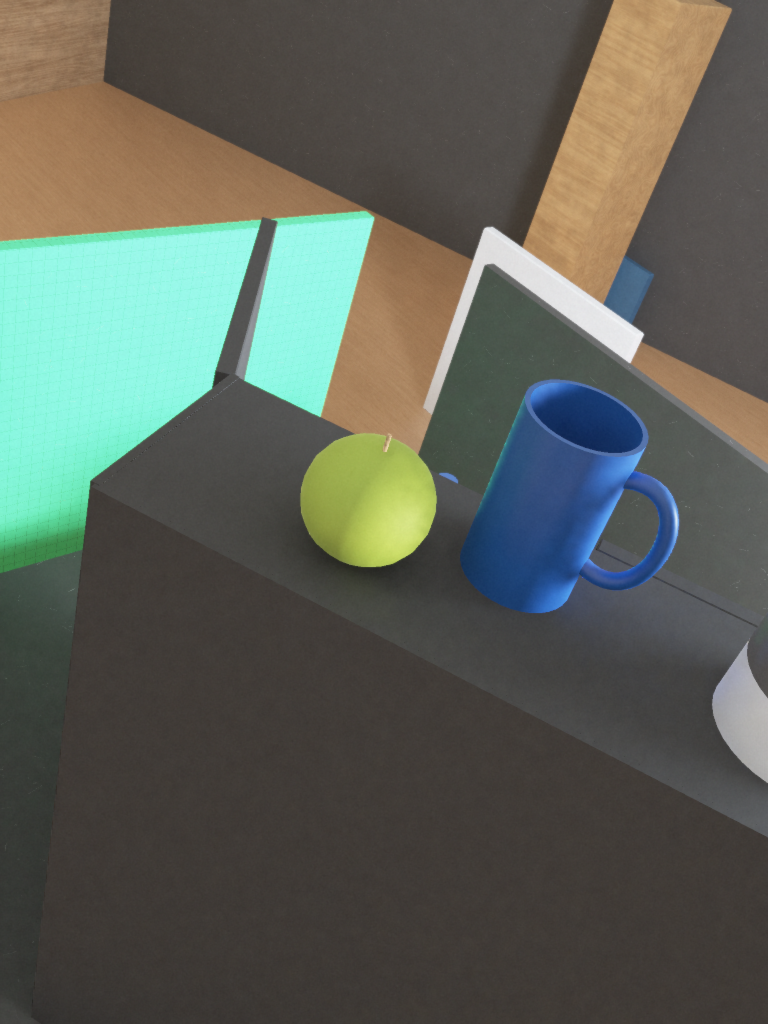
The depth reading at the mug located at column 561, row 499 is 0.53 metres.
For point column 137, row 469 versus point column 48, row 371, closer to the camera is point column 137, row 469.
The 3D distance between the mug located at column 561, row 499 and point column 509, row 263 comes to 2.79 metres.
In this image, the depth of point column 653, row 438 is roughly 1.44 metres.
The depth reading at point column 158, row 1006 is 0.83 metres.
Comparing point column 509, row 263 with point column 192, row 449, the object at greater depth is point column 509, row 263.
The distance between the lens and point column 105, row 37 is 5.12 metres.
